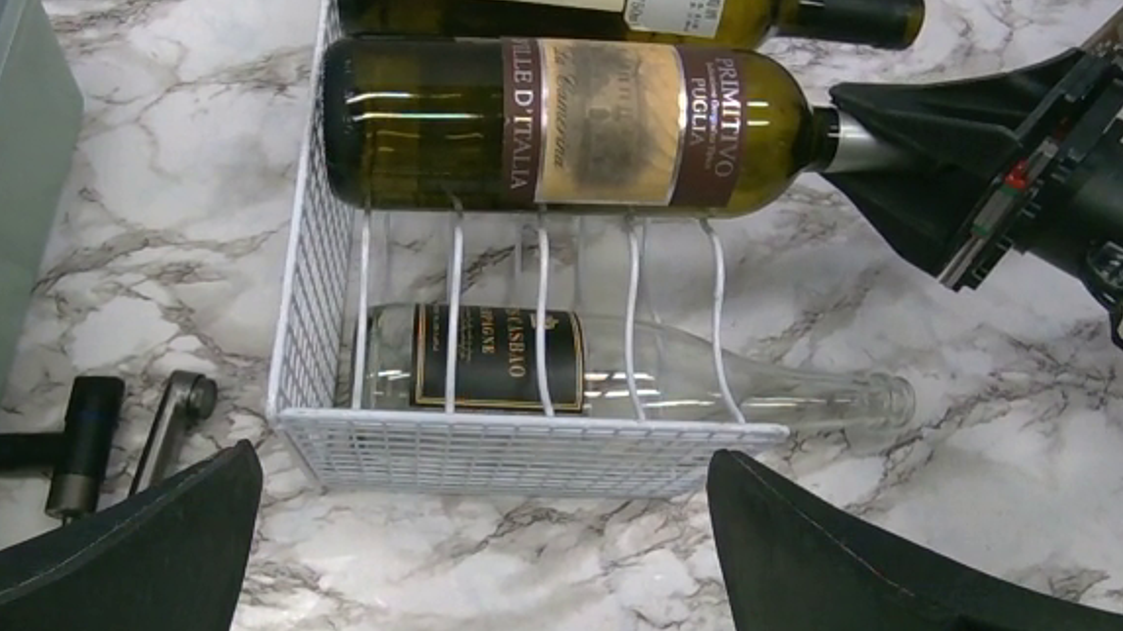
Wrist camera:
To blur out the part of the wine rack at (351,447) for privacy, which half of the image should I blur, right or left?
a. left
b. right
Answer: a
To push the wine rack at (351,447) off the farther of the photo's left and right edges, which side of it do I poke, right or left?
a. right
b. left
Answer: b
